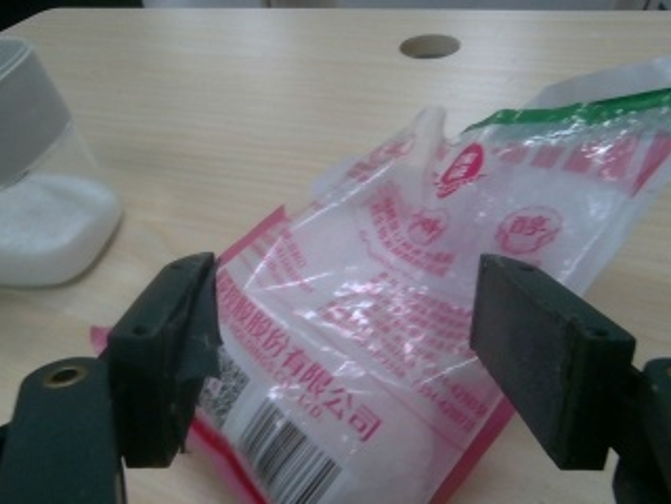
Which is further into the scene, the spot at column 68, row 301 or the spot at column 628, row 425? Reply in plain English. the spot at column 68, row 301
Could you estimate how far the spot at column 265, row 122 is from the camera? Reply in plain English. I'd estimate 0.329 meters.
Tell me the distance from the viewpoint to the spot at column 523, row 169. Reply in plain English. Roughly 0.167 meters from the viewpoint.
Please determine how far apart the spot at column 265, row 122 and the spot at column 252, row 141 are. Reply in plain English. They're about 0.023 meters apart.
